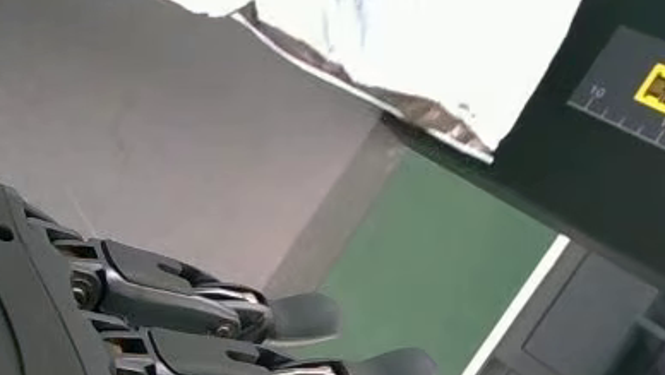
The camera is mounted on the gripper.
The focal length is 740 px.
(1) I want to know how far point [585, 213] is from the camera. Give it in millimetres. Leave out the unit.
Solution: 309
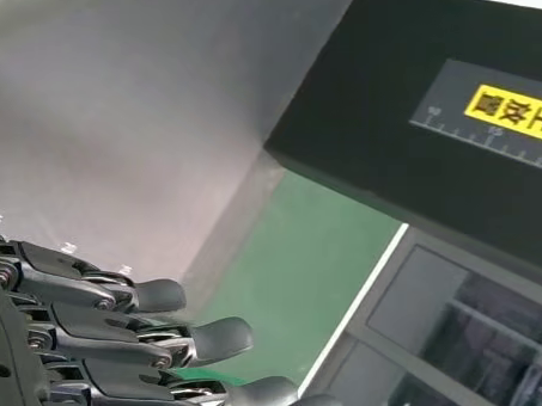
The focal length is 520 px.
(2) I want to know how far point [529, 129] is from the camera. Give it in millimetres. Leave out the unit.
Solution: 279
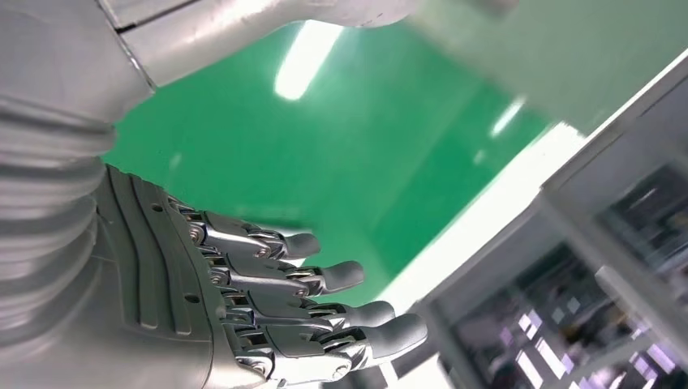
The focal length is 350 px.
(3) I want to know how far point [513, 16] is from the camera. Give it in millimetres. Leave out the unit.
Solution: 278
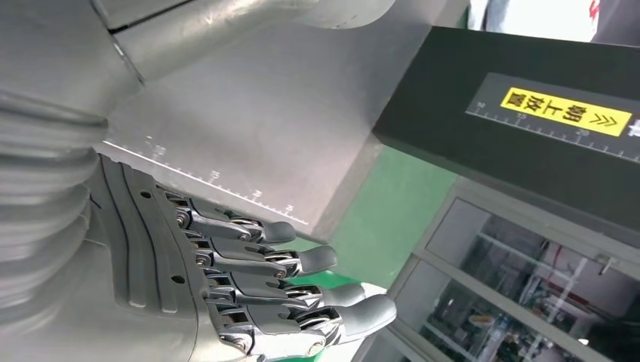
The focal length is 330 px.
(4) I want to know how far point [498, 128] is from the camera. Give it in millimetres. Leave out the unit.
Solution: 282
